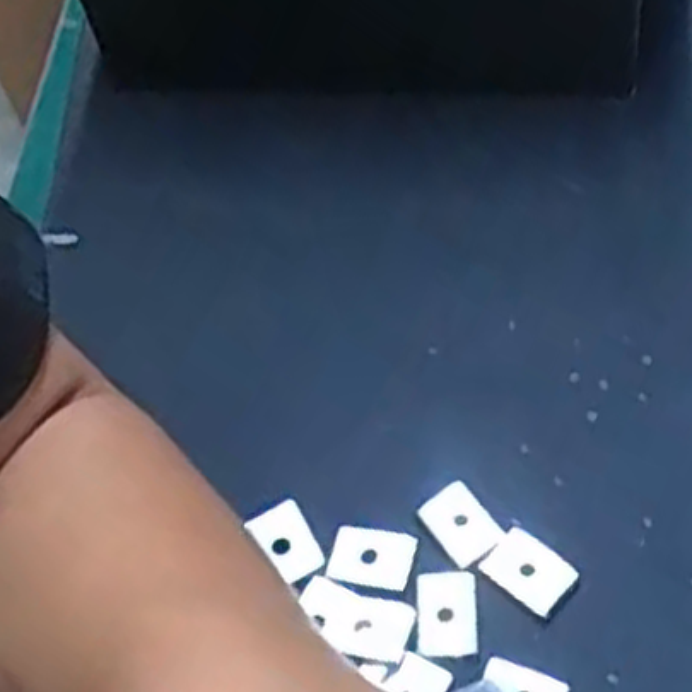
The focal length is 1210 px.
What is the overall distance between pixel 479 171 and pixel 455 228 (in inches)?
1.33

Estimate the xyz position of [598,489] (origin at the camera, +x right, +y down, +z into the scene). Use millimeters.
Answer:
(88, 50, 412)

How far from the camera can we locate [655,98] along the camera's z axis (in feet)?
1.720

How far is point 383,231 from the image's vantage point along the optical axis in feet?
1.638

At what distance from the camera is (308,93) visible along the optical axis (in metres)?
0.540

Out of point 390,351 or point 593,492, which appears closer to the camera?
point 593,492

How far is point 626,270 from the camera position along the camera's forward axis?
18.64 inches

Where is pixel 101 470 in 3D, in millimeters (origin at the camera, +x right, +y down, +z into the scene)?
(-62, 32, 322)

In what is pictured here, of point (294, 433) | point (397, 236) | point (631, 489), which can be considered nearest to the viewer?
point (631, 489)

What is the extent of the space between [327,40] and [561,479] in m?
0.222

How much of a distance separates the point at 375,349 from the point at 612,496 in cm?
11.2

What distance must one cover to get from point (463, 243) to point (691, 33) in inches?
6.10

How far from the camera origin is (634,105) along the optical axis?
52.4 centimetres

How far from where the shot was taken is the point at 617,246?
482 millimetres

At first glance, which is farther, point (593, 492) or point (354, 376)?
point (354, 376)

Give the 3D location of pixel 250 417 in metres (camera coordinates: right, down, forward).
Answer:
(-0.035, 0.027, 0.462)

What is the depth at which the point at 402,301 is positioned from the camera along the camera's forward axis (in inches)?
18.89

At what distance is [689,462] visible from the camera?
16.28 inches

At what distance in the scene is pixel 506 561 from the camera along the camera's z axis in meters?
0.399

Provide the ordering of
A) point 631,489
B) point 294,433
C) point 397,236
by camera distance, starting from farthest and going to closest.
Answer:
point 397,236 → point 294,433 → point 631,489

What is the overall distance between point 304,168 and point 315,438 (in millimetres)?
126

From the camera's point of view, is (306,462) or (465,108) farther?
(465,108)

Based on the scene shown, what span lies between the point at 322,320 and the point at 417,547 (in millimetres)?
113
